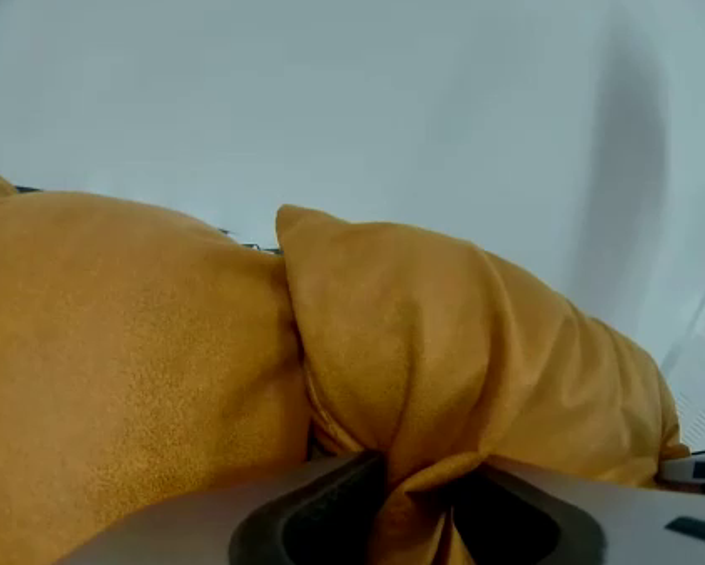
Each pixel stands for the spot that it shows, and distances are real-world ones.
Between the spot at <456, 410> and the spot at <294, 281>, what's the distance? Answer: 8.0 centimetres
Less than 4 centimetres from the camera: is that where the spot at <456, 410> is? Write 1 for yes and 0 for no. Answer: 0
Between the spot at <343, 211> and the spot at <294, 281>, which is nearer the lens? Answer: That's the spot at <294, 281>.
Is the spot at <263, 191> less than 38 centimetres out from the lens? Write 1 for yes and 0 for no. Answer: 1
